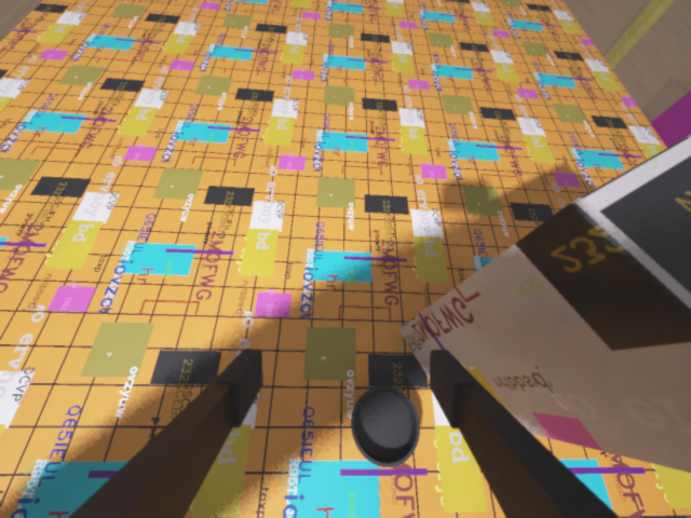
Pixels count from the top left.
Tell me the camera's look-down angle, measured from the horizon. 64°
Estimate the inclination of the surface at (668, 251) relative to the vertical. 90°
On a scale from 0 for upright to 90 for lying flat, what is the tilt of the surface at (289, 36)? 90°
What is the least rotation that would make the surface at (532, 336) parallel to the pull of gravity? 0°
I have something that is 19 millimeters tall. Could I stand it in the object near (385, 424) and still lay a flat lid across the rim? no
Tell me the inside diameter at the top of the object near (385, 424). 47 millimeters
